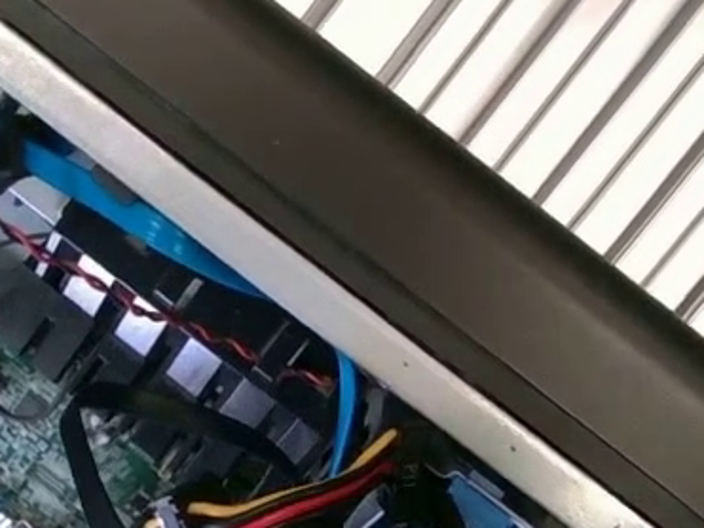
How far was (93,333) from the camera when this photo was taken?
9.13 inches

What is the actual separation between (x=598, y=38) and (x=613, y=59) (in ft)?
0.035

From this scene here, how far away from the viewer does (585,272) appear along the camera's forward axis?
15.6cm

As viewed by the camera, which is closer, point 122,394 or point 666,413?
point 666,413

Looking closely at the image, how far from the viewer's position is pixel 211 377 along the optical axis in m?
0.227

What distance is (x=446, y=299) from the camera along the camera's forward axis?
15.1cm

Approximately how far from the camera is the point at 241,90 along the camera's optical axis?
0.150 metres

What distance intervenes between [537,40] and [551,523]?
0.220 m

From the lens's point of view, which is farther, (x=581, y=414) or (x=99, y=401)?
(x=99, y=401)

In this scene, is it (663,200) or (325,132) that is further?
(663,200)

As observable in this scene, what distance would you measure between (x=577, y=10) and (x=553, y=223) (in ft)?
0.632

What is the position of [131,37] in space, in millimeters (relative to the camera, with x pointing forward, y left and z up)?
(150, 44, 45)

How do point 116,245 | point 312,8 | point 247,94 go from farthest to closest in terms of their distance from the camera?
point 312,8 → point 116,245 → point 247,94

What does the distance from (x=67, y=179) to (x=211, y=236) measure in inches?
1.67

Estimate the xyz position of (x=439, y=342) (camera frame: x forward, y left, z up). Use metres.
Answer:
(0.153, -0.018, -0.016)

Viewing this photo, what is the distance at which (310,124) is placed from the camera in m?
0.151

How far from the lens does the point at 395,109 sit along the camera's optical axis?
6.15 inches

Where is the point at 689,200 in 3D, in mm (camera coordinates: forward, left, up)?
(323, -143, 27)

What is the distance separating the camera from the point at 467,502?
170mm

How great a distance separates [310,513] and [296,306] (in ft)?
0.135

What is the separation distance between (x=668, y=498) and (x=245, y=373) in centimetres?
12.1

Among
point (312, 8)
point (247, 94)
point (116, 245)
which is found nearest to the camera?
point (247, 94)

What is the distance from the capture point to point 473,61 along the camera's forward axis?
0.321m
